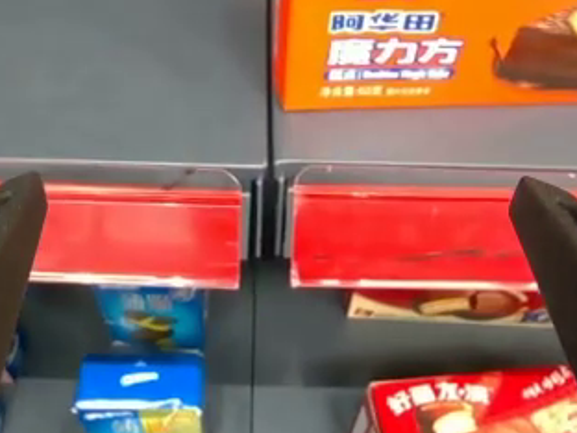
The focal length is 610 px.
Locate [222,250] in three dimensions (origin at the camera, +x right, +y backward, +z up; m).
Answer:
(-0.027, -0.238, -0.013)

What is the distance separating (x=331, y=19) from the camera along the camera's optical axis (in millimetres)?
220

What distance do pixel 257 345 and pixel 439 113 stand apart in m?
0.453

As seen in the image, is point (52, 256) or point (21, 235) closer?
point (21, 235)

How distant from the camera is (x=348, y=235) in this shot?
0.787 ft

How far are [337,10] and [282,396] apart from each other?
0.487 meters

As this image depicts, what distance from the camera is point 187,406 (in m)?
0.480

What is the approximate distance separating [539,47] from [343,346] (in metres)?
0.476

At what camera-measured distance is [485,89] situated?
0.831 feet

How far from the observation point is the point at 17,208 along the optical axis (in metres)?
0.103

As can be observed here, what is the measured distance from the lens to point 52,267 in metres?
0.238

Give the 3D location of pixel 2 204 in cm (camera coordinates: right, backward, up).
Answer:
(-5.1, -10.3, 0.2)

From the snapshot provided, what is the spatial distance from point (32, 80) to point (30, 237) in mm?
170

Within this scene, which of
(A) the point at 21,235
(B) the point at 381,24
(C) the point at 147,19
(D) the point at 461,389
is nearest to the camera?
(A) the point at 21,235

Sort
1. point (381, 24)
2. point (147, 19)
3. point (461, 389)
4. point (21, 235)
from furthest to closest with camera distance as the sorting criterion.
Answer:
point (461, 389) > point (147, 19) > point (381, 24) > point (21, 235)

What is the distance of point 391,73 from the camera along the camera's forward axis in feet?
0.794

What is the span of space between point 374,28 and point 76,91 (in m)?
0.126

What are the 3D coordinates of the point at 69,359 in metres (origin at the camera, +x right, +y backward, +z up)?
(-0.228, -0.610, -0.148)

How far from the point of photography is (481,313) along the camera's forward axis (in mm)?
694

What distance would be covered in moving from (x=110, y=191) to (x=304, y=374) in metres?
0.466

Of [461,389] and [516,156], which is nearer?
[516,156]

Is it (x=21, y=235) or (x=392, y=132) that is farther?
(x=392, y=132)

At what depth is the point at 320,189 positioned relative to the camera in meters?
0.229
